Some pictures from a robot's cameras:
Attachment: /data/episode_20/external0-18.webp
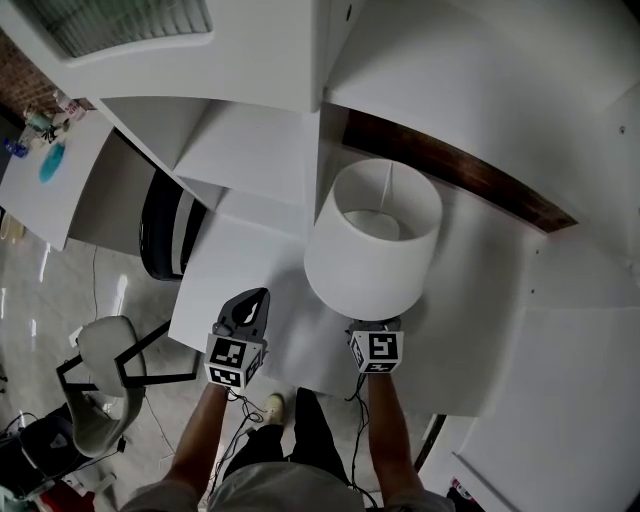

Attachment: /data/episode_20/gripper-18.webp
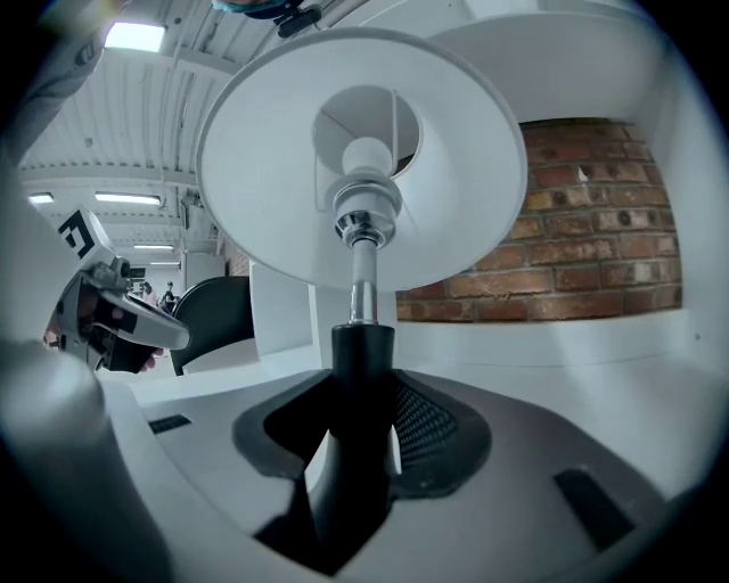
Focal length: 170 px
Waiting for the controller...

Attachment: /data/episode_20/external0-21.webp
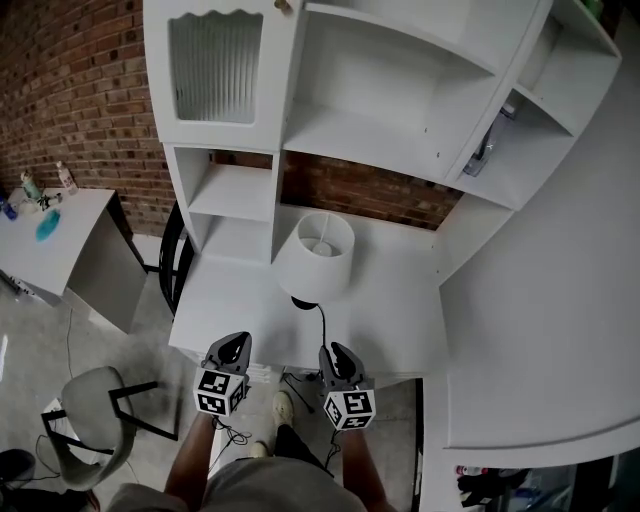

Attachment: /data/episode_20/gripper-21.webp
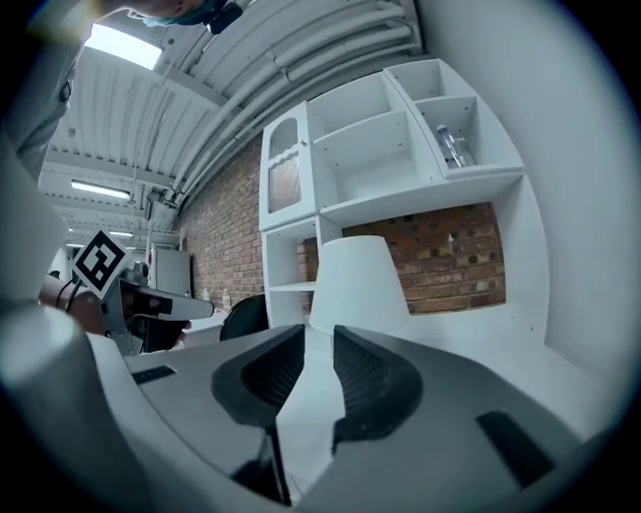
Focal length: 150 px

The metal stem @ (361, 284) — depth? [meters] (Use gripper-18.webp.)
0.104 meters.
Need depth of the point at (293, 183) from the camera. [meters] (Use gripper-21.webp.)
It's about 0.554 meters away.
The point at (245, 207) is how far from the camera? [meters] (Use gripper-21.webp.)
Roughly 1.210 meters from the viewpoint.
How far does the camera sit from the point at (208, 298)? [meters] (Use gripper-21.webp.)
Somewhere near 1.344 meters.
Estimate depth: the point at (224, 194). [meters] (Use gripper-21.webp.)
I'd say 1.443 meters.
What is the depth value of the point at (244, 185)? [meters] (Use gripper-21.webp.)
Roughly 1.254 meters.
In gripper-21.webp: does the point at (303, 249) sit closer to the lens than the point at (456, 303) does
Nope.
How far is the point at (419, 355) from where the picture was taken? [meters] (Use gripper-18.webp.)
About 0.365 meters.
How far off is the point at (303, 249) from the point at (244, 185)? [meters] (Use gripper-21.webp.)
0.938 meters
